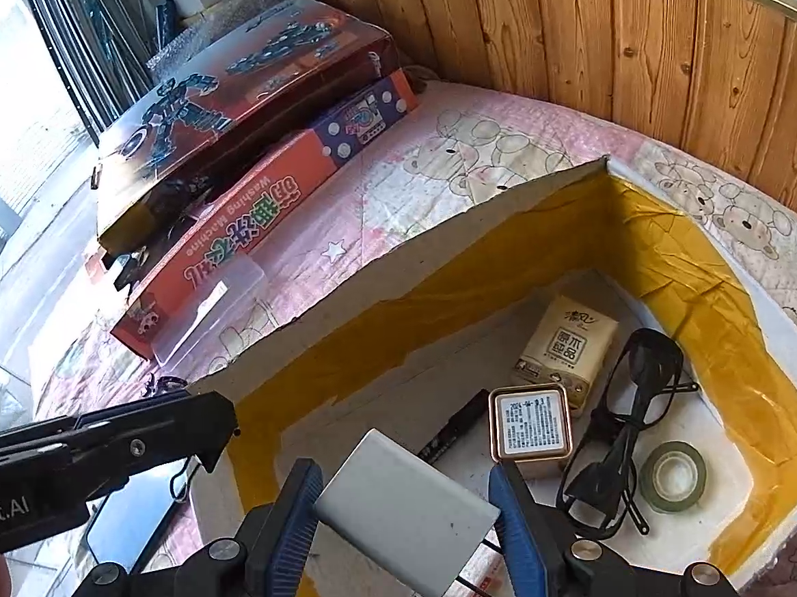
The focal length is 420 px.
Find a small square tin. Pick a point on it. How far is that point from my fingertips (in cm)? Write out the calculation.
Where the fingertips would meet: at (408, 476), depth ≈ 12.9 cm
Small square tin: at (531, 427), depth ≈ 22.9 cm
Forward = object depth - fingertip depth = 22.9 - 12.9 = 10.0 cm
Right of the fingertips ≈ 7.0 cm
Down from the fingertips ≈ 0.2 cm
Total distance = sqrt(forward^2 + right^2 + down^2) = sqrt(10.0^2 + 7.0^2 + 0.2^2) = 12.2 cm
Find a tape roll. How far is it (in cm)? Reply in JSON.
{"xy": [674, 475], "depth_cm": 22.8}
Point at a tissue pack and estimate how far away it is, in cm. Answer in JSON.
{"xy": [569, 342], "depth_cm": 27.0}
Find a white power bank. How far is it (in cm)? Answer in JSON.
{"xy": [408, 516], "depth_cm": 10.0}
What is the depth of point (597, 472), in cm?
23.0
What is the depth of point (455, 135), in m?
0.446
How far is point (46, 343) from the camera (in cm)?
50.8
